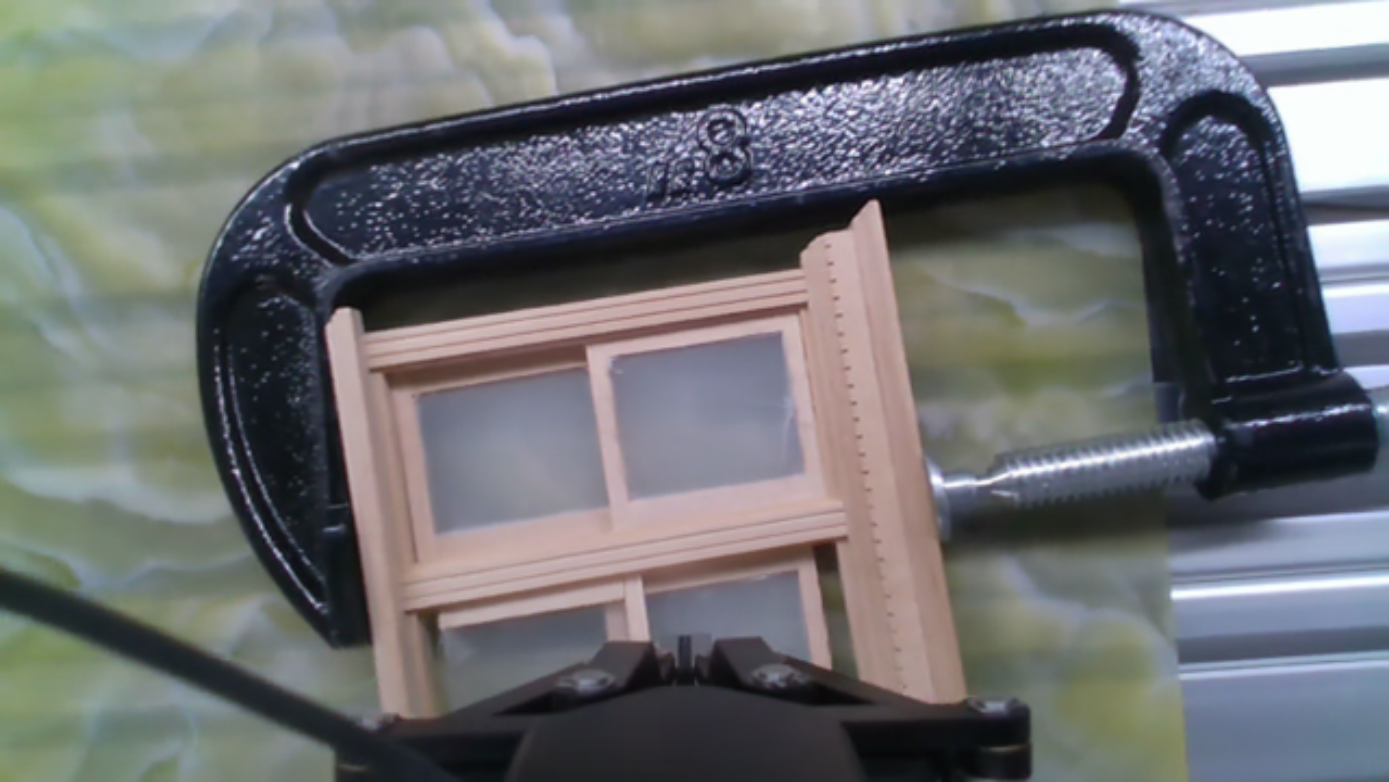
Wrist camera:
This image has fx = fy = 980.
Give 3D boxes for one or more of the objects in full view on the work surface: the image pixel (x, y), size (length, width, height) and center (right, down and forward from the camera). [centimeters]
1. small wooden window frame: [869, 498], [14.3, 11.9, 3.3], [-1.3, 2.7, 26.0] cm
2. black metal C-clamp: [1153, 109], [28.9, 13.1, 3.1], [1.4, -2.2, 26.2] cm

